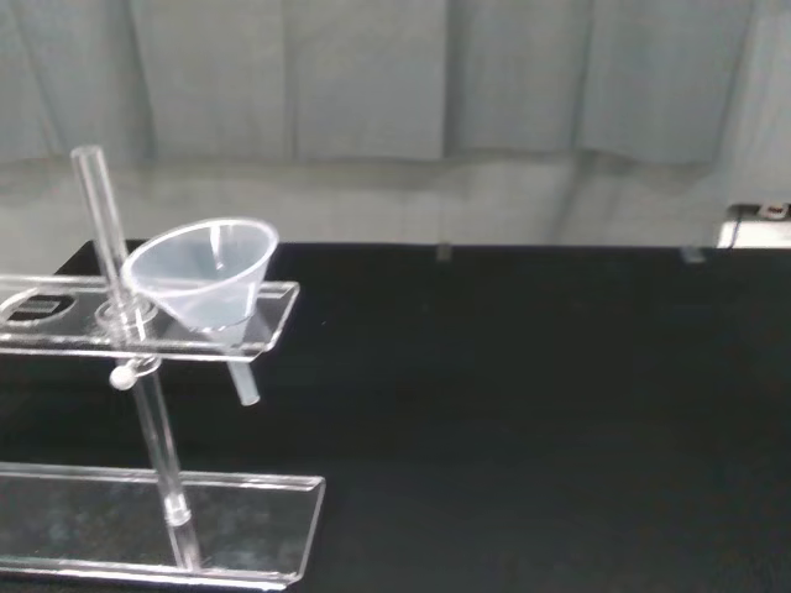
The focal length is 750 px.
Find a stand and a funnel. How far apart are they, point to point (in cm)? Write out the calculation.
Stand: pixel (161, 520), depth ≈ 55.4 cm
Funnel: pixel (207, 276), depth ≈ 45.0 cm
Difference across the image ≈ 18.5 cm
Depth difference = 55.4 - 45.0 = 10.4 cm
Total distance = √(difference across the image² + depth difference²) = √(18.5² + 10.4²) = 21.2 cm
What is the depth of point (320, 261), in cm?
92.9
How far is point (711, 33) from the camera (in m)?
1.07
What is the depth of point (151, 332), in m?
0.43
